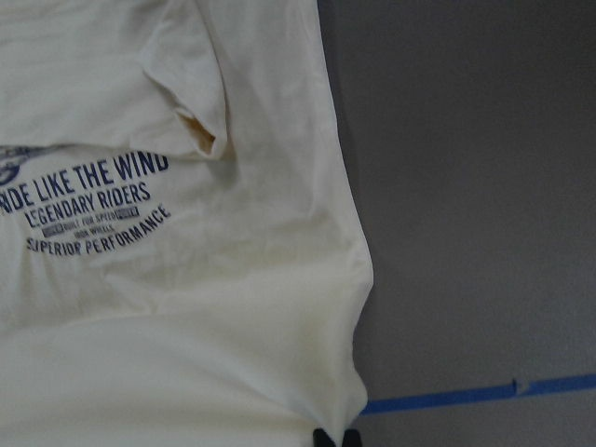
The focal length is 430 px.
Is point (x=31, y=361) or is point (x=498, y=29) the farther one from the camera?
Point (x=31, y=361)

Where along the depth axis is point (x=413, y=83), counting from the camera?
Roughly 0.233 meters

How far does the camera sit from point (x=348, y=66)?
Roughly 0.238 meters

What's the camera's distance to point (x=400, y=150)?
Roughly 0.245 meters

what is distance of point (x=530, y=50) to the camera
Roughly 0.215 meters

